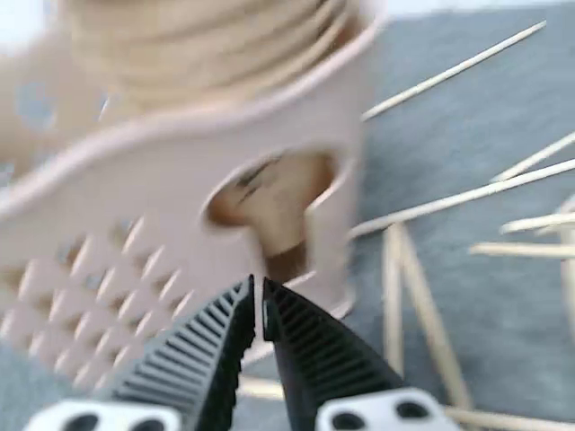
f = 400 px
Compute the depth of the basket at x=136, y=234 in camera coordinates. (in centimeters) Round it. Somewhere near 13 cm.
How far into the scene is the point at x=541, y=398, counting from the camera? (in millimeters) It's roughly 196 mm from the lens.
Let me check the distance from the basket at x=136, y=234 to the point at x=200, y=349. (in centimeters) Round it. About 5 cm, straight-line.
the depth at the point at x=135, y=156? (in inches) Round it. Somewhere near 4 in.
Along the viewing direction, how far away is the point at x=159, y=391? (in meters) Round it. 0.08 m from the camera.
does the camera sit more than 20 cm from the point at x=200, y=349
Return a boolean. False
